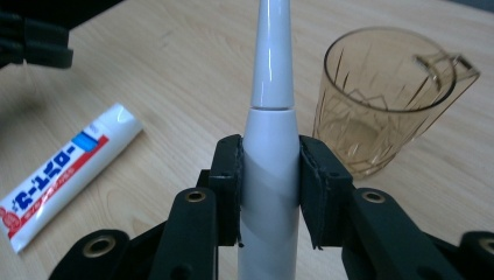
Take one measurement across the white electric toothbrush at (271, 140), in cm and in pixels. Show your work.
Actual size ≈ 2.0 cm
Endpoints: (242, 139), (298, 141)
Size in the image = √((298 - 242)² + (141 - 139)²) = 56 px
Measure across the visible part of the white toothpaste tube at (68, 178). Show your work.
Actual size ≈ 3.9 cm
Endpoints: (50, 160), (80, 190)
Size in the image = √((80 - 50)² + (190 - 160)²) = 42 px
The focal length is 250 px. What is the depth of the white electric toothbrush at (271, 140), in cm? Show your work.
Distance = focal length · actual size / size in the image = 250 · 2.0 / 56 = 8.9 cm
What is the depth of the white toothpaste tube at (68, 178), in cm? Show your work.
Distance = focal length · actual size / size in the image = 250 · 3.9 / 42 = 23.2 cm
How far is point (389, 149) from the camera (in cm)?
17.9
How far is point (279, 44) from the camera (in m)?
0.085
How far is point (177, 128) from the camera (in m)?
0.278
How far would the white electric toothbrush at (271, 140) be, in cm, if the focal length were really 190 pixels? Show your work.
Distance = focal length · actual size / size in the image = 190 · 2.0 / 56 = 6.8 cm
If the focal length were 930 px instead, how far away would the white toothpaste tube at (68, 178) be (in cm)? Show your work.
Distance = focal length · actual size / size in the image = 930 · 3.9 / 42 = 86.4 cm
